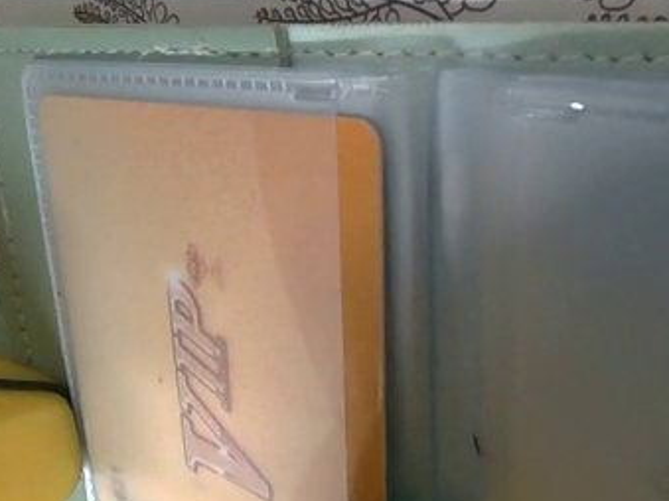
From the camera's viewpoint, the farther of the spot at pixel (38, 446) and the spot at pixel (342, 265) is the spot at pixel (38, 446).
The distance between the camera and the spot at pixel (97, 164) comes out to 0.103 metres.
From the viewpoint of this photo, the spot at pixel (338, 174) is 0.081 metres away.
